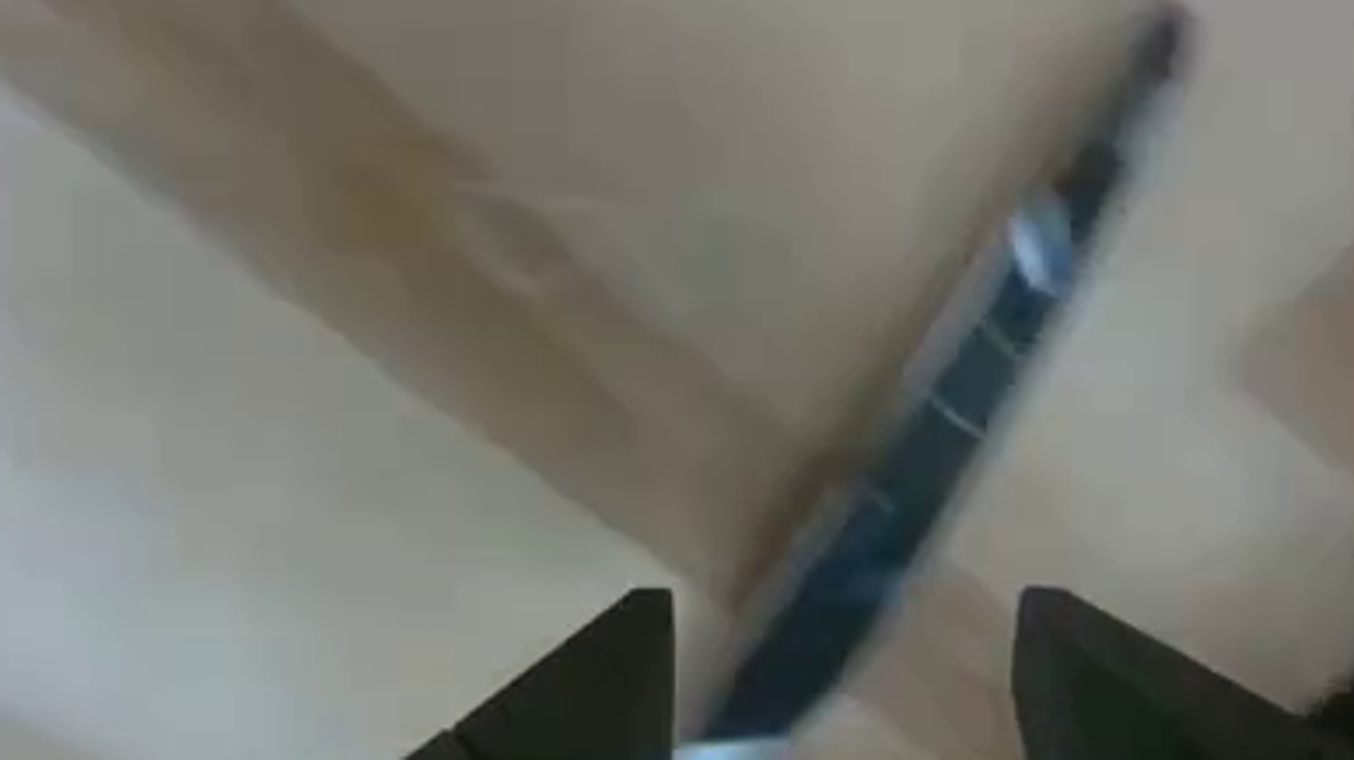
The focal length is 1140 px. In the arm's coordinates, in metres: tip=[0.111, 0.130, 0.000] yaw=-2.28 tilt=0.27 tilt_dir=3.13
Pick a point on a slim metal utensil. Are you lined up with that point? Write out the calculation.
Slim metal utensil: at (960, 450)
Spot straight below the gripper: (801, 499)
Error right in the image ≈ 0.019 m
Error up in the image ≈ 0.004 m
Image right, in the arm's axes = (cos(yaw), sin(yaw)) = (cos(-2.28), sin(-2.28)) = (-0.651, -0.759)
Image up, in the arm's axes = (-sin(yaw), cos(yaw)) = (0.759, -0.651)
Move = error right × image right + error up × image up = 0.019 × (-0.651, -0.759) + 0.004 × (0.759, -0.651) = (-0.009, -0.017) m
Target = tip + move = (0.111, 0.130) + (-0.009, -0.017) = (0.102, 0.113) m
Distance to move = √((-0.009)² + (-0.017)²) = 0.019 m
Lined up (within 0.02 m)? 0.019 < 0.02, so yes
